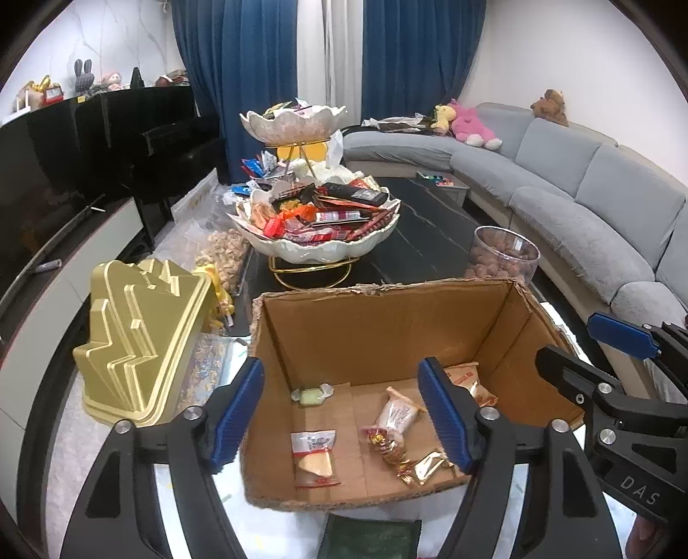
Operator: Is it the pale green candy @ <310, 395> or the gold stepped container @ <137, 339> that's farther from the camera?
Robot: pale green candy
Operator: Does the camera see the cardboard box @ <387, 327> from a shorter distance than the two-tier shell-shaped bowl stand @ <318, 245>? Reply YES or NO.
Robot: YES
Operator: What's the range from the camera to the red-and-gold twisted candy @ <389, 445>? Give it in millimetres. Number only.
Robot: 223
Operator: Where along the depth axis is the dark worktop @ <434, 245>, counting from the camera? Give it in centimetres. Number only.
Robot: 54.6
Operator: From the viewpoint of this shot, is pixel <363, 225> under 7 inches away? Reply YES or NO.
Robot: NO
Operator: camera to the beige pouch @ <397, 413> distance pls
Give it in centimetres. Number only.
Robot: 23.8
